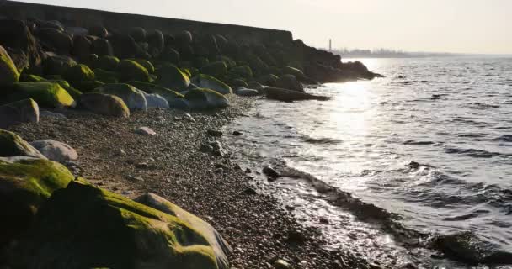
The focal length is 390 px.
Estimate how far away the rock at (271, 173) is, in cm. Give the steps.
Edge pixels: (264, 166), (277, 178)
True size ≈ 32.5 cm
Size in pixels = √((277 - 264)² + (178 - 166)²) = 18 px
Depth = focal length × true size / size in pixels = 390 × 32.5 / 18 = 704.2 cm
